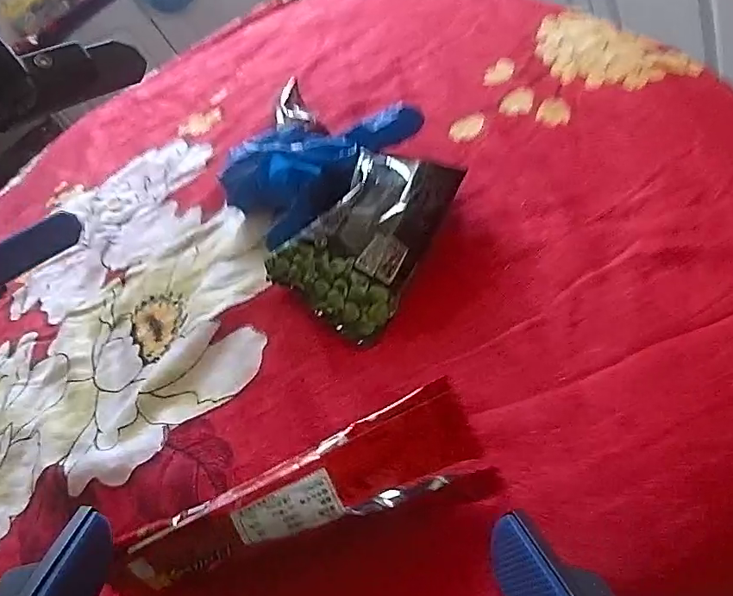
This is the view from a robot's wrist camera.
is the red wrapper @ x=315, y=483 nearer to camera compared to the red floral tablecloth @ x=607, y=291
Yes

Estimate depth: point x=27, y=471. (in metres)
0.193 m

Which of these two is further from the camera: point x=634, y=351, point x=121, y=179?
Point x=121, y=179

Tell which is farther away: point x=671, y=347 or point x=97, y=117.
Point x=97, y=117

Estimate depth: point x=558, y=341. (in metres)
0.145 m

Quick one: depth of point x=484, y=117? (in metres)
0.232 m

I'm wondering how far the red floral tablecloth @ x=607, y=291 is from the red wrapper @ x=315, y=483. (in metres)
0.101 m

